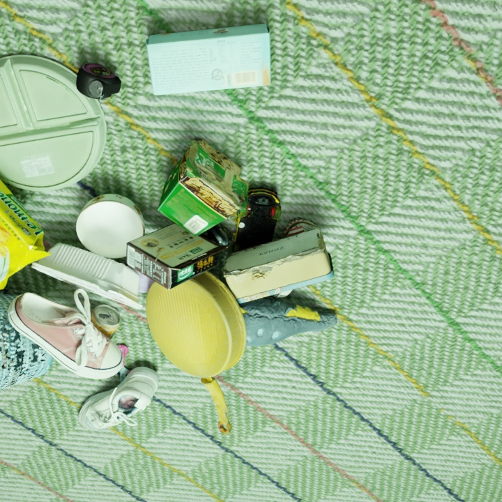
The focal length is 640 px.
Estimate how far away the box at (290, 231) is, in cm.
110.8
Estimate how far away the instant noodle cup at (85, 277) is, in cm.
108.9
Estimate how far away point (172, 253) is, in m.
1.000
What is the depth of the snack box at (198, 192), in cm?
100.4
